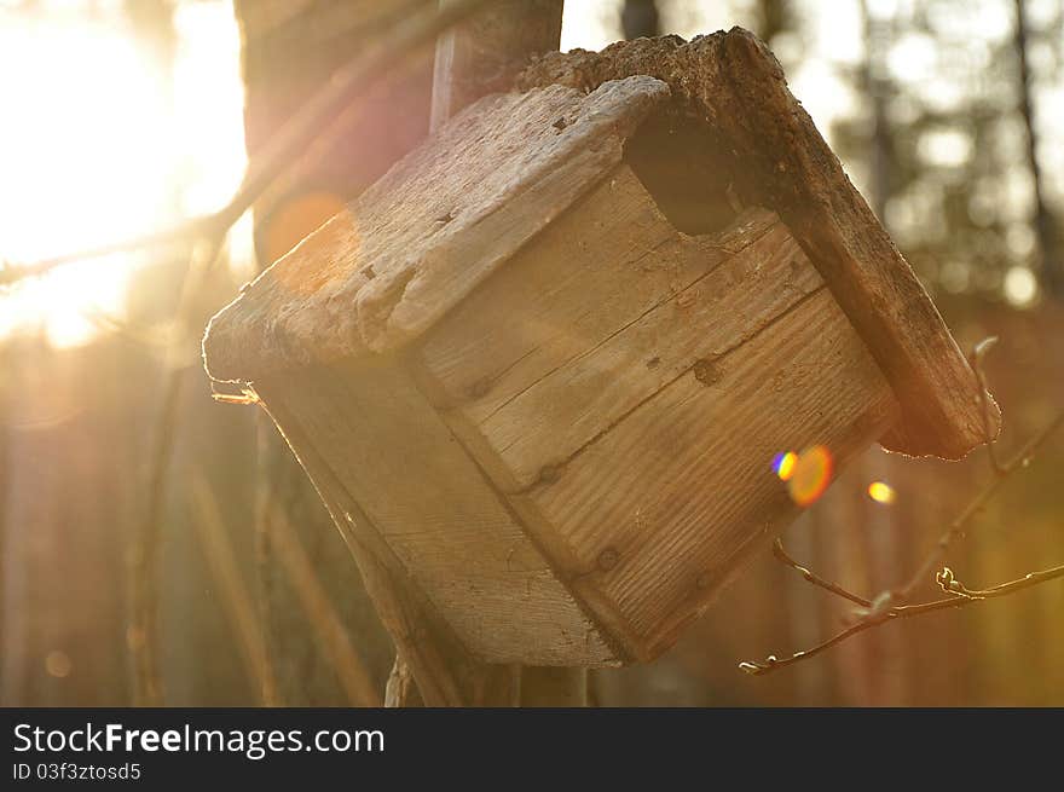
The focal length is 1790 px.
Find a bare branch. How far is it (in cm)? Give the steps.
Position in the image: (816, 578)
Edges: (773, 549), (869, 607)
Apparent size = √((869 − 773)² + (607 − 549)²) = 112 px
True size ≈ 4.5 cm
Distance = focal length × true size / apparent size = 1790 × 4.5 / 112 = 71.9 cm
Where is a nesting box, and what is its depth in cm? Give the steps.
Position in the image: (597, 345)
Edges: (295, 447), (888, 242)
Apparent size = √((888 − 295)² + (447 − 242)²) = 627 px
True size ≈ 24.8 cm
Distance = focal length × true size / apparent size = 1790 × 24.8 / 627 = 70.8 cm
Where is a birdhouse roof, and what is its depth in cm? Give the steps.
Position in the image: (549, 173)
Edges: (253, 282), (882, 227)
Apparent size = √((882 − 253)² + (282 − 227)²) = 631 px
True size ≈ 25.2 cm
Distance = focal length × true size / apparent size = 1790 × 25.2 / 631 = 71.5 cm
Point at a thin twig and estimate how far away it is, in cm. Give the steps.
Position in the image: (986, 399)
Edges: (979, 341), (995, 474)
Apparent size = √((995 − 979)² + (474 − 341)²) = 134 px
True size ≈ 5.3 cm
Distance = focal length × true size / apparent size = 1790 × 5.3 / 134 = 70.8 cm
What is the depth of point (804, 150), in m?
0.71
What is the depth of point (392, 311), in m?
0.65
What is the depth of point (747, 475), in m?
0.72
